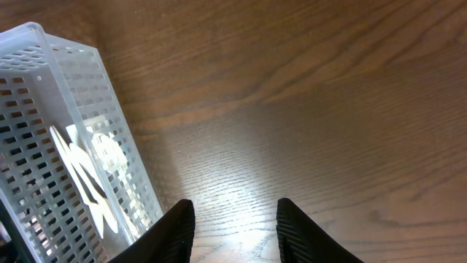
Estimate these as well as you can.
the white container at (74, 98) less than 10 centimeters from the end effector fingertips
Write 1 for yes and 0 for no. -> 0
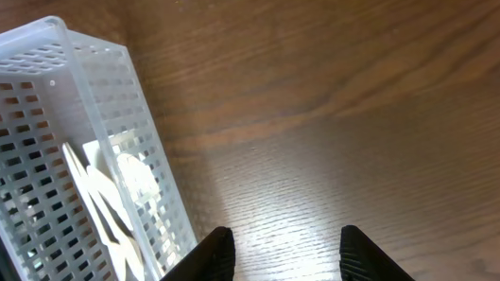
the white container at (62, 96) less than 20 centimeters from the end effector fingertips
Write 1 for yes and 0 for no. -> 0
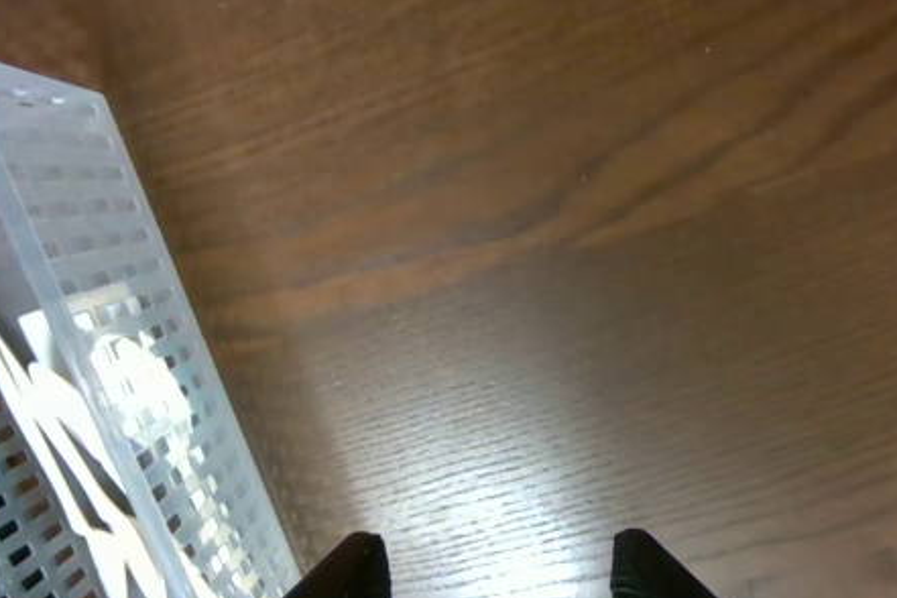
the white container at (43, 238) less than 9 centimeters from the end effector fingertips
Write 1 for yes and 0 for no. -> 0
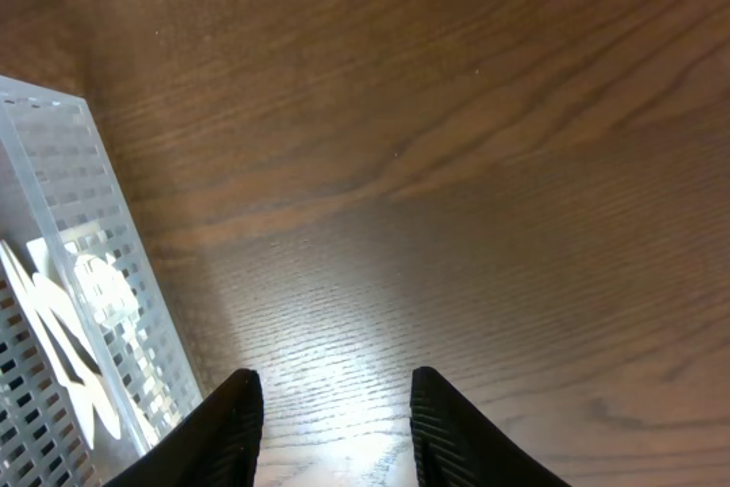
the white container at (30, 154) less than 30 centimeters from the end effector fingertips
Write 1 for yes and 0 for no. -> 1
